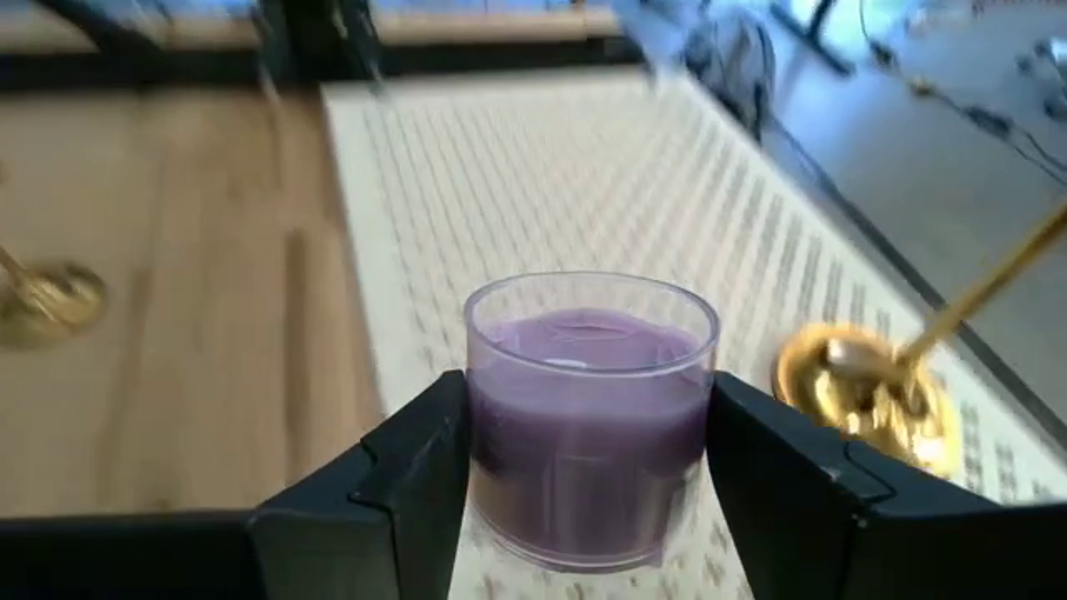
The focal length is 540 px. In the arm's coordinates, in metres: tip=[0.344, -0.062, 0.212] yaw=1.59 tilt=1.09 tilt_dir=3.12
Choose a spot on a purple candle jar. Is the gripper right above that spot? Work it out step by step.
Purple candle jar: pixel (587, 415)
Spot straight below the gripper: (596, 392)
Offset right in the picture ≈ -0.004 m
Offset up in the picture ≈ -0.014 m
Picture right, in the arm's axes = (cos(yaw), sin(yaw)) = (cos(1.59), sin(1.59)) = (-0.019, 1.000)
Picture up, in the arm's axes = (-sin(yaw), cos(yaw)) = (-1.000, -0.019)
Move = offset right × picture right + offset up × picture up = -0.004 × (-0.019, 1.000) + (-0.014) × (-1.000, -0.019) = (0.014, -0.004) m
Goal = tip + move = (0.344, -0.062) + (0.014, -0.004) = (0.358, -0.066) m
Length of the move = √(0.014² + (-0.004)²) = 0.015 m
Lined up (within 0.02 m)? 0.015 < 0.02, so yes
